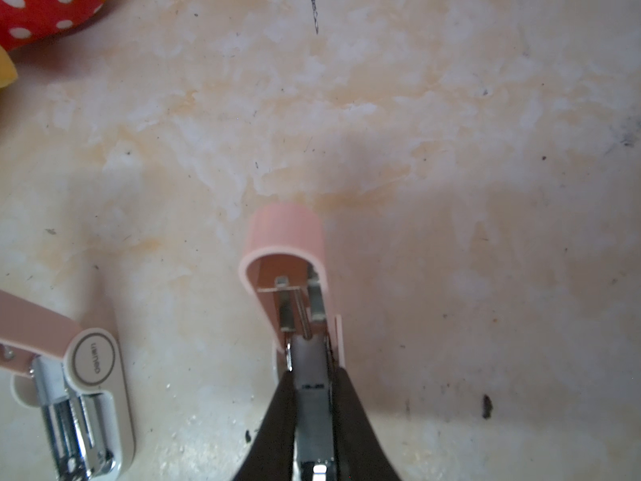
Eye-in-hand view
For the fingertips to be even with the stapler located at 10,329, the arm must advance 1.2 centimetres.
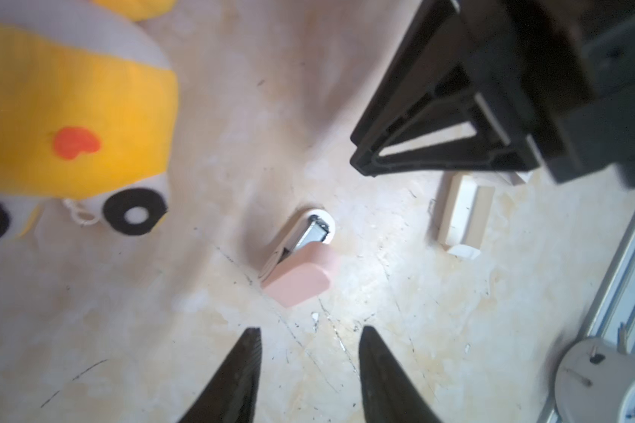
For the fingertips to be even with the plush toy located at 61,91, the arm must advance 4.7 centimetres.
